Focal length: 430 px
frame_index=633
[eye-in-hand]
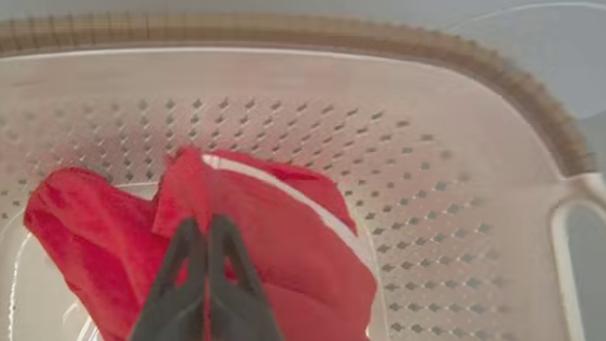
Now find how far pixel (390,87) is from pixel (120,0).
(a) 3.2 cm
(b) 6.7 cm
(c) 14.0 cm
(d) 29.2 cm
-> c
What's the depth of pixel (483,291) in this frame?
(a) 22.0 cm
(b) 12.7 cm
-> a
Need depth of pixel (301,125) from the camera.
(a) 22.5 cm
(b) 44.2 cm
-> a
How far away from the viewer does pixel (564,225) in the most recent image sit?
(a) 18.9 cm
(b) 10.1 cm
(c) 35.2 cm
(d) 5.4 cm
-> a
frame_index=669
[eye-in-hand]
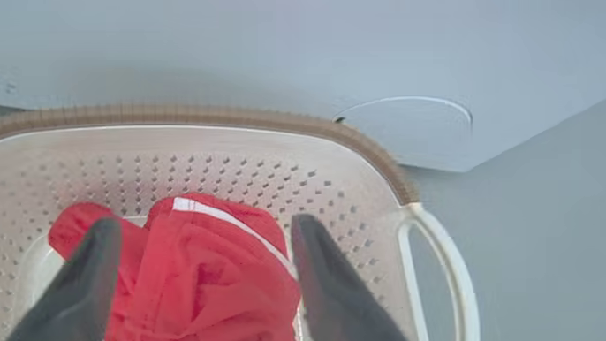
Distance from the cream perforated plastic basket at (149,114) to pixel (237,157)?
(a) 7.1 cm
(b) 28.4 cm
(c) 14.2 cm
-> a
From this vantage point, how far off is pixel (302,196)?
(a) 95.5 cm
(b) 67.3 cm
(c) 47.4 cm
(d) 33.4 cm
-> d
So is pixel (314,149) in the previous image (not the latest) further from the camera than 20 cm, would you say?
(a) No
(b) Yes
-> b
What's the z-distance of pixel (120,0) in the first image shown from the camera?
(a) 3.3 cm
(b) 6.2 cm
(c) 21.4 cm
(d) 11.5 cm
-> c
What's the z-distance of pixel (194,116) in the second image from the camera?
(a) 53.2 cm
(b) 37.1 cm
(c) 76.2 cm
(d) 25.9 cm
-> d
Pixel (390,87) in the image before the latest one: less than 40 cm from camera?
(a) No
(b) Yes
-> b
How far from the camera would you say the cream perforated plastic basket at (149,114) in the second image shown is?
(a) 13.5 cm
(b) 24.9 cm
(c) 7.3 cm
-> b
